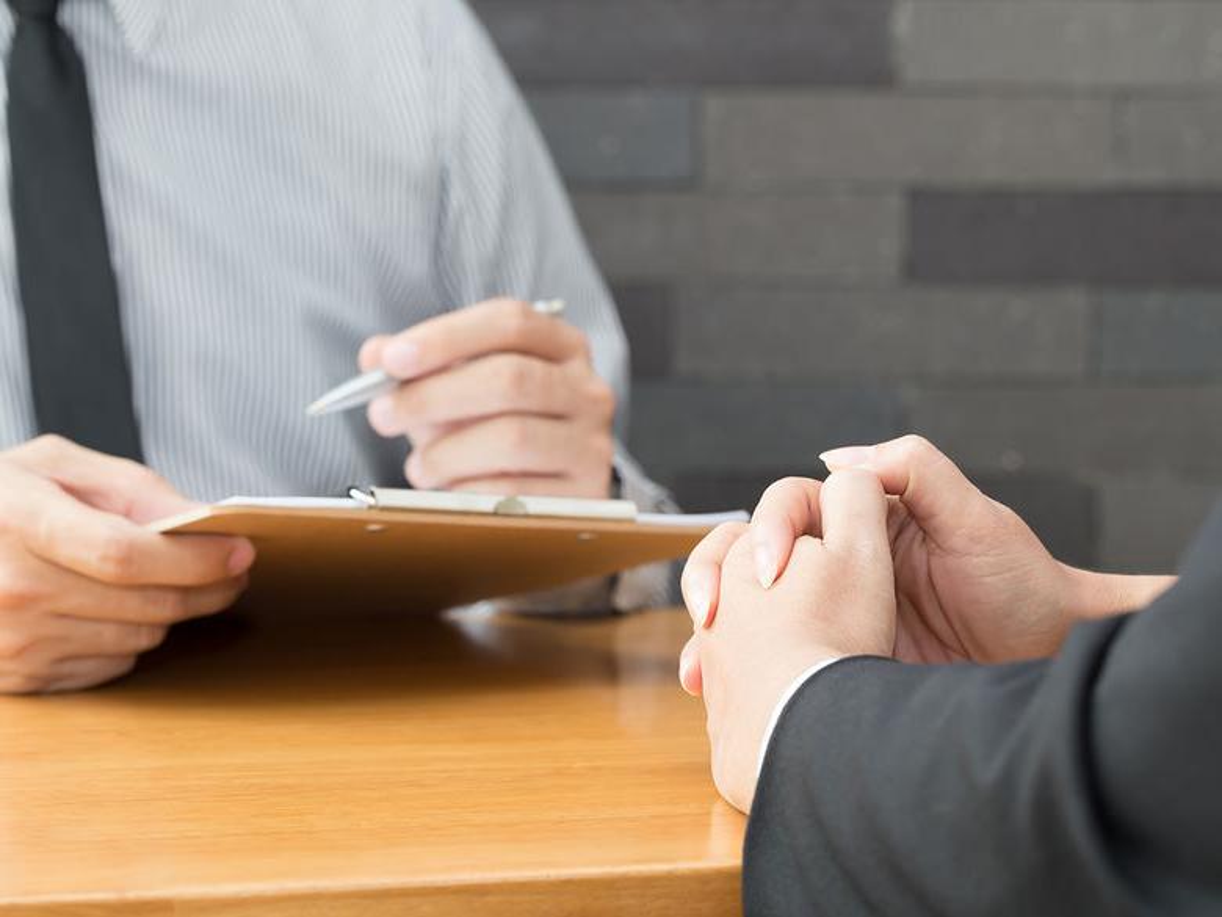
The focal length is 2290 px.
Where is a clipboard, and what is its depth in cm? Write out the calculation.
Position in the image: (434, 544)
Edges: (157, 530), (744, 516)
Size in the image = sqrt((744 - 157)^2 + (530 - 516)^2) = 587 px
True size: about 22.4 cm
Distance = focal length * true size / size in the image = 2290 * 22.4 / 587 = 87.4 cm
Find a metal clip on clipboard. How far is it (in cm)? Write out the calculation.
Position in the image: (492, 503)
Edges: (348, 494), (633, 510)
Size in the image = sqrt((633 - 348)^2 + (510 - 494)^2) = 285 px
True size: about 10.4 cm
Distance = focal length * true size / size in the image = 2290 * 10.4 / 285 = 83.6 cm
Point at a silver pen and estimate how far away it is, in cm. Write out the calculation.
Position in the image: (387, 381)
Edges: (306, 413), (563, 300)
Size in the image = sqrt((563 - 306)^2 + (413 - 300)^2) = 281 px
True size: about 12.5 cm
Distance = focal length * true size / size in the image = 2290 * 12.5 / 281 = 101.9 cm
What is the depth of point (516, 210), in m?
1.382
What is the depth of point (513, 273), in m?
1.383
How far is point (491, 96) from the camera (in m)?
1.382
